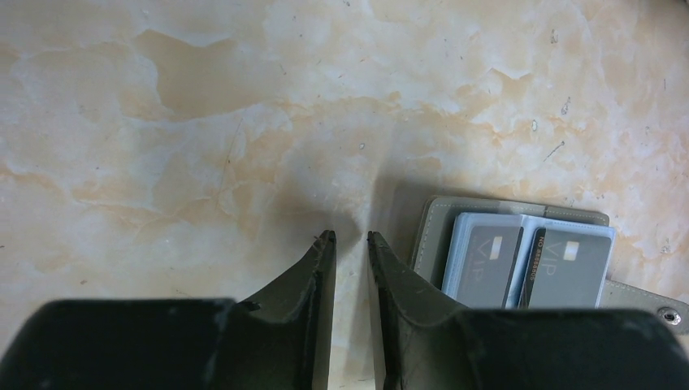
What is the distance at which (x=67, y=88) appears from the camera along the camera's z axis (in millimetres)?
111

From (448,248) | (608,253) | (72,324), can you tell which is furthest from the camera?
(608,253)

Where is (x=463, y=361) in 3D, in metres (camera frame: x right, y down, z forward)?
(0.013, 0.019, 0.040)

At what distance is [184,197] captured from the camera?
0.424 ft

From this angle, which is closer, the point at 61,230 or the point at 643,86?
the point at 61,230

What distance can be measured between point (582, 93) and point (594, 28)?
1.40 inches

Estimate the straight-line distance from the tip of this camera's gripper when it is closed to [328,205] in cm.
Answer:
1.8

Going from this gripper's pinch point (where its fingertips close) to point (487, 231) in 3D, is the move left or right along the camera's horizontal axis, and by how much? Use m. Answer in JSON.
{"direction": "right", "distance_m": 0.061}

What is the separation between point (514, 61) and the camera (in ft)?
0.58

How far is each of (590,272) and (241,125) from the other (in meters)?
0.21

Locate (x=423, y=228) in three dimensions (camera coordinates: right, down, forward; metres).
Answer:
(0.032, 0.014, 0.151)

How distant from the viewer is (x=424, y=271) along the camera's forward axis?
0.15 m

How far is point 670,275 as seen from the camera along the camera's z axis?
0.27 meters

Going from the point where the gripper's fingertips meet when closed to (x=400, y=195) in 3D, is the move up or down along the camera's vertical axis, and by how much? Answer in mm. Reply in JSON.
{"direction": "up", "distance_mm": 19}

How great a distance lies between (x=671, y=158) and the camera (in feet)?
0.79

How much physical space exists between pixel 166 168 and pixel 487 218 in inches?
5.19

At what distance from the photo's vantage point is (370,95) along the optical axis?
15.1 cm

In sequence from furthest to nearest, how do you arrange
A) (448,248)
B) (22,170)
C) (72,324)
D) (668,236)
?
(668,236), (448,248), (22,170), (72,324)

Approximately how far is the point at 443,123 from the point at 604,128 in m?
0.12

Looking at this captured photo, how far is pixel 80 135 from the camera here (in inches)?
4.51

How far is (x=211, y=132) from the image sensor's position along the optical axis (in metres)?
0.13

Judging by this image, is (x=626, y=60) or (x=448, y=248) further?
(x=626, y=60)

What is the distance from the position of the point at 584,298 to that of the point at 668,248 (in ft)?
0.37

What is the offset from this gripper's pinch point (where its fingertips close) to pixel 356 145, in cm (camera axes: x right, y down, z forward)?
(0.3, -4.1, 0.2)

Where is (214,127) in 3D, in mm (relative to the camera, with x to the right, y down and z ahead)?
(-50, -25, 129)

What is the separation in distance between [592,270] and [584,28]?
0.14m

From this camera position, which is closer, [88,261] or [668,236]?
[88,261]
